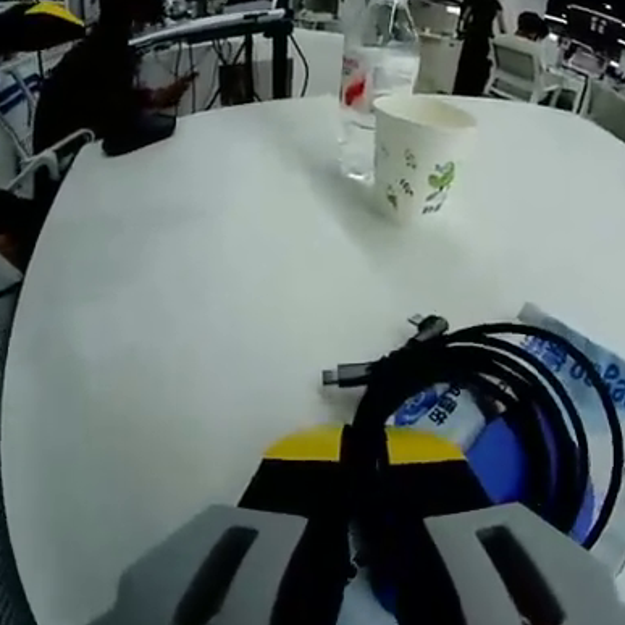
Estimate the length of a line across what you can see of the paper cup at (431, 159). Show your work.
Real span ~ 5.8 cm
Endpoints: (375, 158), (463, 160)
Span in the image = sqrt((463 - 375)**2 + (160 - 158)**2) = 88 px
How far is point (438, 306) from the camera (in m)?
0.19
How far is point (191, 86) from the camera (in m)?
1.27
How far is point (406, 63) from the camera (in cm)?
21.8
